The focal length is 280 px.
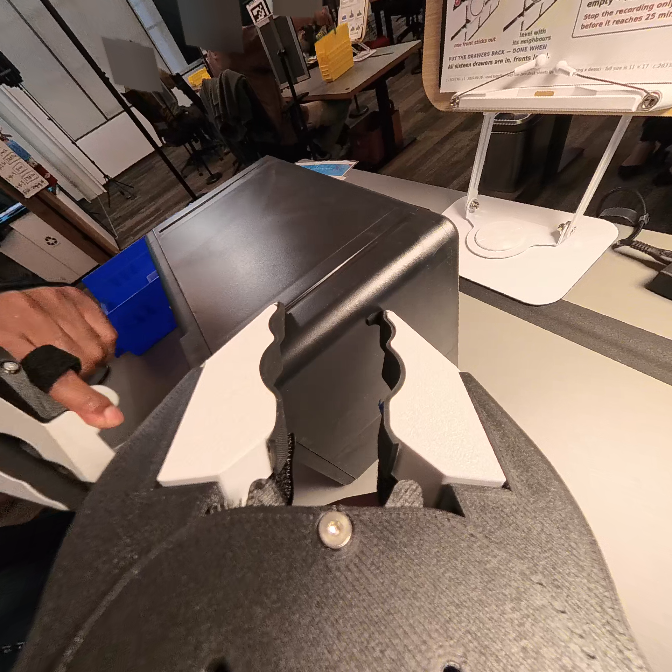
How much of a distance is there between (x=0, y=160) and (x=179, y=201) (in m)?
2.158

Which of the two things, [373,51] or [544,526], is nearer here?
[544,526]

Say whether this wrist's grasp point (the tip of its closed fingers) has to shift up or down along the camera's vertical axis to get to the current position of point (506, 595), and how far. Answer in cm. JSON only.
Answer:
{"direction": "down", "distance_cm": 5.5}

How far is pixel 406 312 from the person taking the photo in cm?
16.7

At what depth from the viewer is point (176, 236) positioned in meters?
0.256

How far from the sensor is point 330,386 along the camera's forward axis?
161 mm

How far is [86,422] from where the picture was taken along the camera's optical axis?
0.616 ft

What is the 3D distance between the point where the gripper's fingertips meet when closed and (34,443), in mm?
193

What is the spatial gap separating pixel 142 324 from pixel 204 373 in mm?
524

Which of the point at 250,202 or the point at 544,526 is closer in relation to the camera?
the point at 544,526

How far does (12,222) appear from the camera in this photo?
2.752 metres

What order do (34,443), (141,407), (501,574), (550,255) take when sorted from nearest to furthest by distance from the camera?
1. (501,574)
2. (34,443)
3. (550,255)
4. (141,407)

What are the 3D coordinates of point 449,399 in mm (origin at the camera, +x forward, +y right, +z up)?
(83, 33, -19)

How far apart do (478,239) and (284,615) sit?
0.470 metres

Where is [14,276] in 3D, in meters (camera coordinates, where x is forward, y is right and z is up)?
(3.561, -4.060, 0.754)

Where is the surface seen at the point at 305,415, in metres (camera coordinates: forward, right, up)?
(0.163, -0.018, -0.046)

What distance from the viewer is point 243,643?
3.9 centimetres

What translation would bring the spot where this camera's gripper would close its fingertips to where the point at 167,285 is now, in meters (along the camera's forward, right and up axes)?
(0.060, -0.126, 0.024)

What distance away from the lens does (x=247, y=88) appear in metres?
1.735

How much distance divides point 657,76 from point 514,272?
0.192 m

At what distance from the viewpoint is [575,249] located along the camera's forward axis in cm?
35.8

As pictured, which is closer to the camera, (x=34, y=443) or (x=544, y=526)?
(x=544, y=526)

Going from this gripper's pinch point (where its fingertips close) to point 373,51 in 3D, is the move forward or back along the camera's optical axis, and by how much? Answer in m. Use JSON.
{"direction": "forward", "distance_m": 2.149}

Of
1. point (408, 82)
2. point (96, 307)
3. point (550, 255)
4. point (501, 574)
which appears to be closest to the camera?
point (501, 574)

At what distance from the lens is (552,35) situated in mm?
268

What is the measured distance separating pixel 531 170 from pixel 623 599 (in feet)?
7.186

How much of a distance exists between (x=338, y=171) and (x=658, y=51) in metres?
0.567
